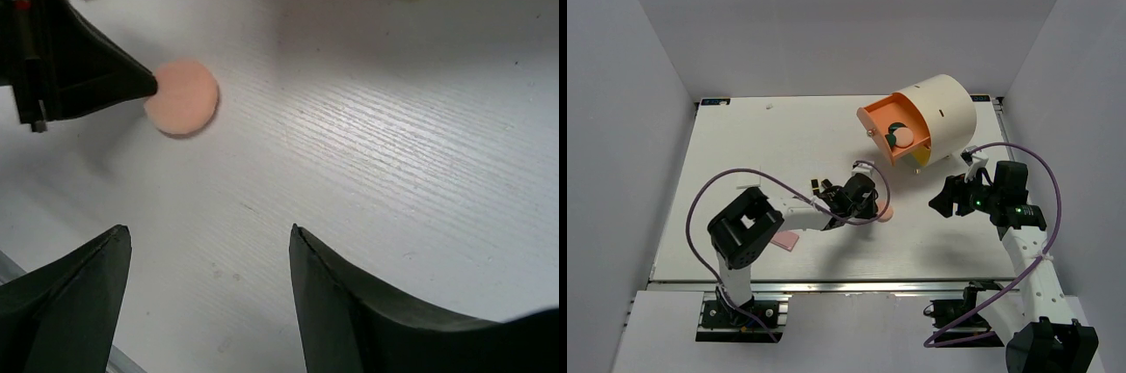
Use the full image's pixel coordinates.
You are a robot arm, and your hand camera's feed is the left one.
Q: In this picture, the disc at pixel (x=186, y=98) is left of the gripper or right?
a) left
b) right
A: a)
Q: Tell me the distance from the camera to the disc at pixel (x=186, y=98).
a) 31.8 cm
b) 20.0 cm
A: a)
